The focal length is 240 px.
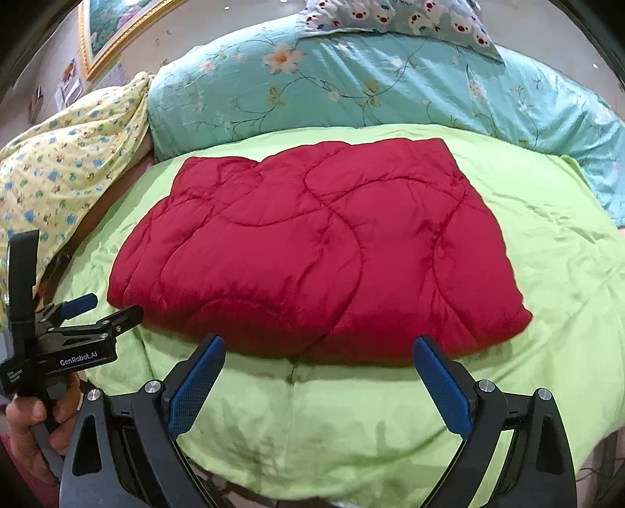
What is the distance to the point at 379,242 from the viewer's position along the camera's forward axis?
0.186 m

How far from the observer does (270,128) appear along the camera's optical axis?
60.0 cm

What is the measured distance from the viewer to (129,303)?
22.7 centimetres

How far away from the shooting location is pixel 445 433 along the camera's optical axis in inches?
5.14

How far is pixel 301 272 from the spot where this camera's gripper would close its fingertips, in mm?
62

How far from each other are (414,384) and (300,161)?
29.7 cm

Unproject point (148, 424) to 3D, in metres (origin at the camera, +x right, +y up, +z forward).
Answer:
(-0.049, -0.046, 0.045)

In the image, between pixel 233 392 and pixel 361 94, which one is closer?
pixel 233 392

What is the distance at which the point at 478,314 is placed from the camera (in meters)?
0.143

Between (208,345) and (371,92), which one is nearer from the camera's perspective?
(208,345)

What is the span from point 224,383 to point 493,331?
252mm

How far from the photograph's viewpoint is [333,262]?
0.183 m

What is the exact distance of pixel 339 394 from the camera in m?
0.183

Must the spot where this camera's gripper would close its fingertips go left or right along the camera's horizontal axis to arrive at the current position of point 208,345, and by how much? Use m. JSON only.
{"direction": "left", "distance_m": 0.050}

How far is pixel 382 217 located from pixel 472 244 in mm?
84

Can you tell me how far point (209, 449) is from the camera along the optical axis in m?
0.174

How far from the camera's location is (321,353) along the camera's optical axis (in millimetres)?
187

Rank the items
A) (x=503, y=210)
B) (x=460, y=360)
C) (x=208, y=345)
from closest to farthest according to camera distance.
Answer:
(x=208, y=345), (x=460, y=360), (x=503, y=210)

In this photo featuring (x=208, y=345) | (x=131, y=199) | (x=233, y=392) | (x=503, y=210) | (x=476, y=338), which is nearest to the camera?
(x=208, y=345)

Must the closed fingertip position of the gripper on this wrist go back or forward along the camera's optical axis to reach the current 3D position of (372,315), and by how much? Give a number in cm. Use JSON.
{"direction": "forward", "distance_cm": 3.3}

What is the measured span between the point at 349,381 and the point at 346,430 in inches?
1.75

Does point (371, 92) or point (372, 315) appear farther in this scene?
point (371, 92)

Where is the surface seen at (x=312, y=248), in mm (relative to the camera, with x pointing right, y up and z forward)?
(-3, 15, 192)

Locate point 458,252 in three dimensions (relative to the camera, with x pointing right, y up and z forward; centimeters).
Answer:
(11.8, 1.2, 17.4)

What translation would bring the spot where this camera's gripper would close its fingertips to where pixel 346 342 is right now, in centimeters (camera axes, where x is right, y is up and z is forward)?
(2.1, -1.9, 4.1)

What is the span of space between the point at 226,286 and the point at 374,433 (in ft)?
0.550

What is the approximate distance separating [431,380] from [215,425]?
0.215 metres
